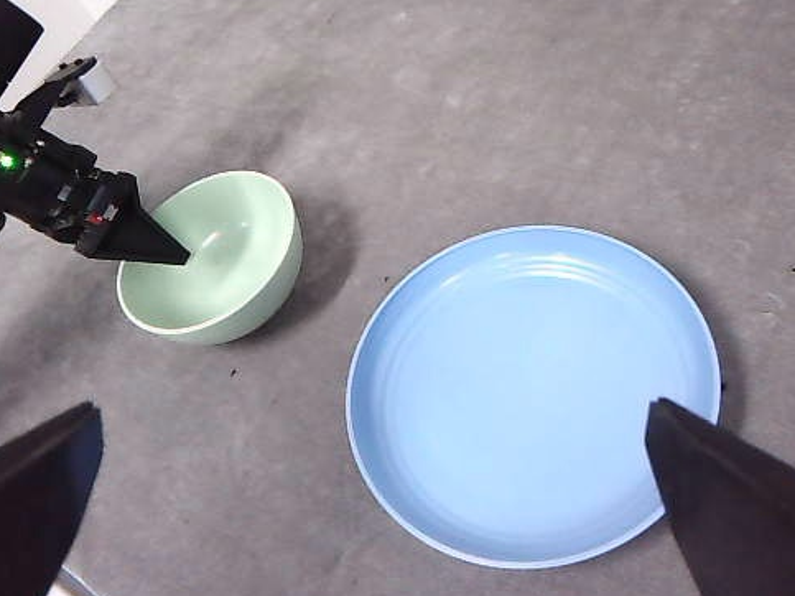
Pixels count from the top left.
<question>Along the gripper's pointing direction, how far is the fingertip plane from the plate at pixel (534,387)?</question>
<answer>10.0 in</answer>
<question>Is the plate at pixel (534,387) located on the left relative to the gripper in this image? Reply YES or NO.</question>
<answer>NO</answer>
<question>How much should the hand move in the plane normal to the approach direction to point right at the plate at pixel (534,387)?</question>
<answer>right 3.5 in / down 6.0 in</answer>
